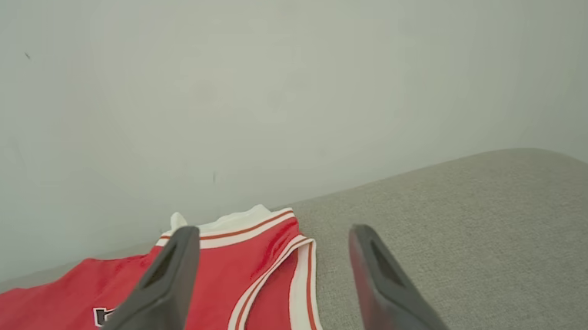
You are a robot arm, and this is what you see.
Operator: Say which is more distant from the camera: pixel x=18, y=17 or pixel x=482, y=63.
Robot: Pixel x=482, y=63
Operator: How much is the distance from pixel x=320, y=67 to pixel x=18, y=17? Roughly is fine.
Robot: 40 cm
Operator: Is pixel x=80, y=35 more in the foreground than pixel x=279, y=163? (yes/no)
Robot: Yes
